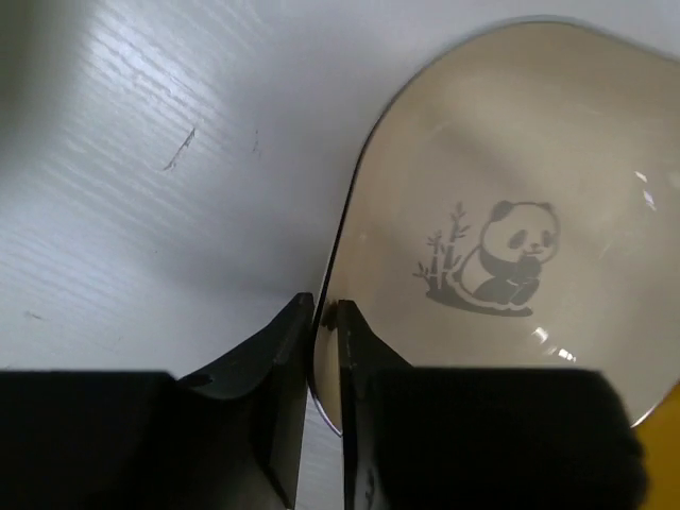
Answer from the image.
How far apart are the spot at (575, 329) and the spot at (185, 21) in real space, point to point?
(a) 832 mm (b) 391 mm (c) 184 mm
c
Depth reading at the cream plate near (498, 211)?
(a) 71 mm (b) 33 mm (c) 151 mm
c
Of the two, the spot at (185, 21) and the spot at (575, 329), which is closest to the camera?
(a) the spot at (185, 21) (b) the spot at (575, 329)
a
